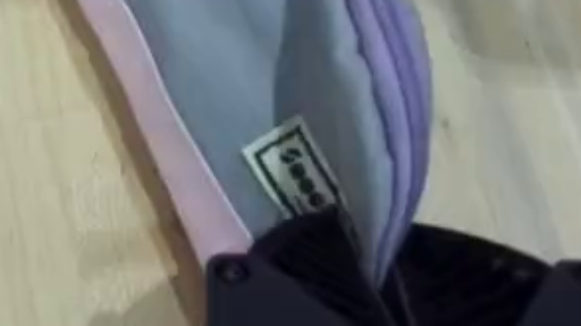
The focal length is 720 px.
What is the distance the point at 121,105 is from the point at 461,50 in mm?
167

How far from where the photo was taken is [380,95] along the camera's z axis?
189mm

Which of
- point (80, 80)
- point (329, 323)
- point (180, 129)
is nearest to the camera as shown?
point (329, 323)

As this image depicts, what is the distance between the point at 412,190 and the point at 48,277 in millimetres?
119

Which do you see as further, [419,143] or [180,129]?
[180,129]

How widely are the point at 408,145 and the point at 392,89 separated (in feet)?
0.049

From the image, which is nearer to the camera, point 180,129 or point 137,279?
point 180,129

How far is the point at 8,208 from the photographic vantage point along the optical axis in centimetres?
22.7

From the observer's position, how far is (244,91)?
0.681ft

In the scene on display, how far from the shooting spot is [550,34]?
377mm

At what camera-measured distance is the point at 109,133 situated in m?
0.254

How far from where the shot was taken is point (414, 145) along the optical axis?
0.187 m

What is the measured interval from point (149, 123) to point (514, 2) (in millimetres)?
228

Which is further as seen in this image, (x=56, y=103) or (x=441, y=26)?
(x=441, y=26)

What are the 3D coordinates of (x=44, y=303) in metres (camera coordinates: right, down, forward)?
(-0.078, 0.045, 0.220)

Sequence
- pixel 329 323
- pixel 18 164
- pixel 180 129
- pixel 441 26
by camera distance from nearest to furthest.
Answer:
pixel 329 323 < pixel 180 129 < pixel 18 164 < pixel 441 26

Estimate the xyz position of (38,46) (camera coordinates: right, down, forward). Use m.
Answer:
(-0.092, -0.043, 0.255)

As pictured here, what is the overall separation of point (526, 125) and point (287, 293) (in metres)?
0.221

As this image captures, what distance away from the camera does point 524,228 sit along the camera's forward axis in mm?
318

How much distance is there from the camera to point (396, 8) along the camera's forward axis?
0.194m

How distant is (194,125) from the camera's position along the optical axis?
20.9 cm

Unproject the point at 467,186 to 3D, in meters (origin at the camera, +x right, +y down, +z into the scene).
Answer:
(0.073, 0.010, 0.314)
